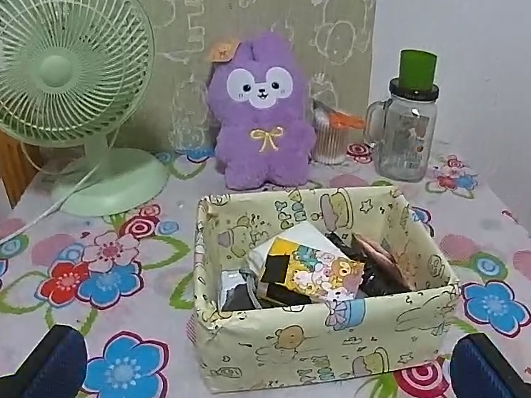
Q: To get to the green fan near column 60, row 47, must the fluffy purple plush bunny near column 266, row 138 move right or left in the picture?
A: left
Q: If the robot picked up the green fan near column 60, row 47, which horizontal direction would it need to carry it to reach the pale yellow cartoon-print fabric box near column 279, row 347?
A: right
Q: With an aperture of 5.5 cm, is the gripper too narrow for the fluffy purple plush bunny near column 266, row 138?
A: yes
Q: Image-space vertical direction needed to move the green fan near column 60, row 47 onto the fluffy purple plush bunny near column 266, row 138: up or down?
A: down
